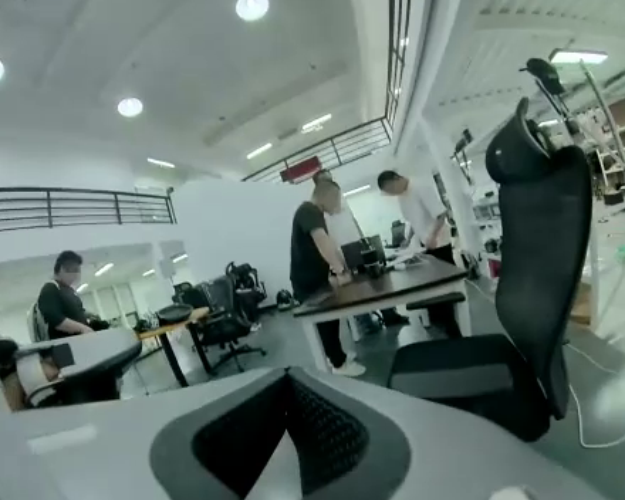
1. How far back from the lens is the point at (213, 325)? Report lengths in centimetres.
Close to 200.9 cm.
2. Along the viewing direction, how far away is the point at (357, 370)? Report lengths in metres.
Looks like 1.403 m.
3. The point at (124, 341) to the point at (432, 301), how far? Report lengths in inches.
They're about 36.0 in apart.
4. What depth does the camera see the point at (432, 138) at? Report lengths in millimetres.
Approximately 2367 mm.
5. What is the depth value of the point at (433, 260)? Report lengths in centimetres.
It's about 110.8 cm away.
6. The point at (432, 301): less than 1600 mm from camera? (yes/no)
yes
